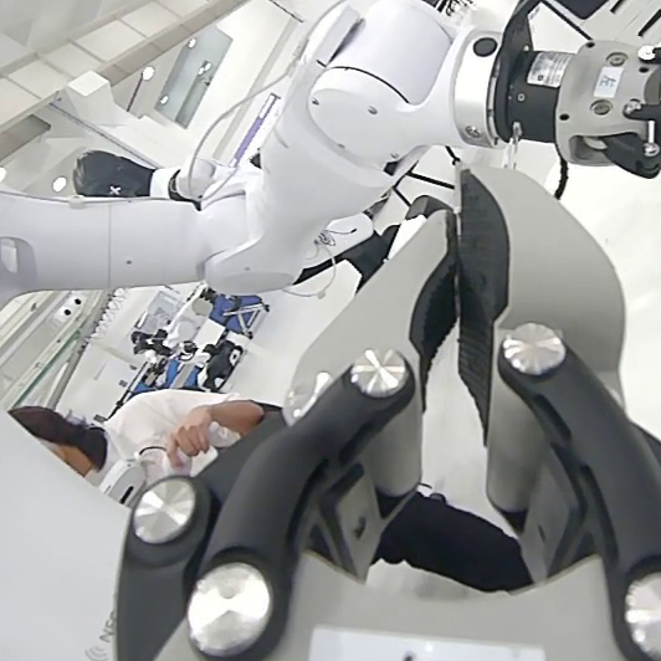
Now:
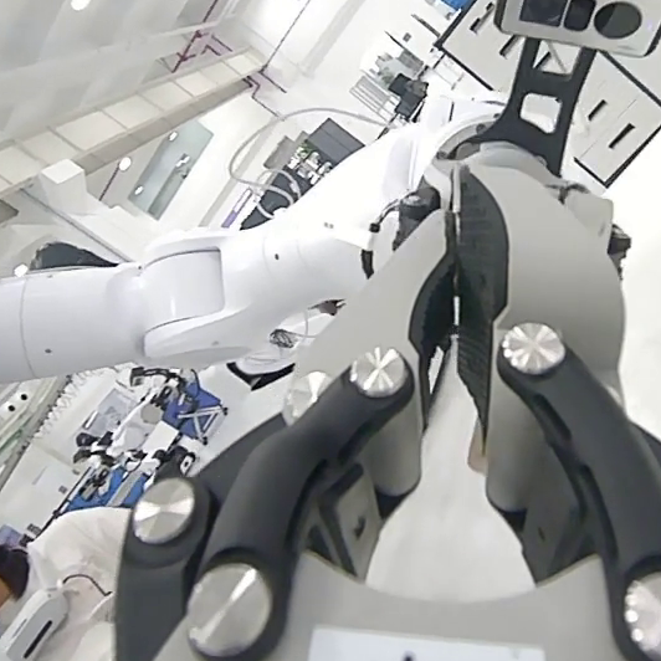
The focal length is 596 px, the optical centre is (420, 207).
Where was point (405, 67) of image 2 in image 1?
out of view
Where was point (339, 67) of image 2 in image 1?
out of view
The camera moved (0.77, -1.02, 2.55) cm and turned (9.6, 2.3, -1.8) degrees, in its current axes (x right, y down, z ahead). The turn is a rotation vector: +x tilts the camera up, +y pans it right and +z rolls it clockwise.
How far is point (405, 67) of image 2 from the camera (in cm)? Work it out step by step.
In image 1: out of view, so can't triangulate
Estimated depth ~ 547.4 cm
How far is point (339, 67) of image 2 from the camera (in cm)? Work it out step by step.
In image 1: out of view, so can't triangulate
Estimated depth ~ 603.4 cm
